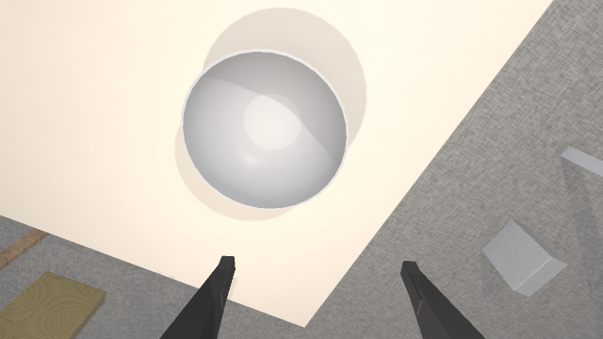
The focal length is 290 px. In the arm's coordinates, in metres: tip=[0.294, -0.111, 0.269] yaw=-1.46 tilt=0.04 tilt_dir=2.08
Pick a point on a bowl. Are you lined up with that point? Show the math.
Bowl: at (264, 129)
Where the gripper would land: (316, 113)
Offset right in the image ≈ -0.073 m
Offset up in the image ≈ -0.028 m
Image right, in the arm's axes = (cos(yaw), sin(yaw)) = (cos(-1.46), sin(-1.46)) = (0.111, -0.994)
Image up, in the arm's axes = (-sin(yaw), cos(yaw)) = (0.994, 0.111)
Move = offset right × image right + offset up × image up = -0.073 × (0.111, -0.994) + (-0.028) × (0.994, 0.111) = (-0.036, 0.069) m
Goal = tip + move = (0.294, -0.111) + (-0.036, 0.069) = (0.258, -0.042) m
Distance to move = √((-0.036)² + 0.069²) = 0.078 m
Lined up (within 0.02 m)? 0.078 ≥ 0.02, so no
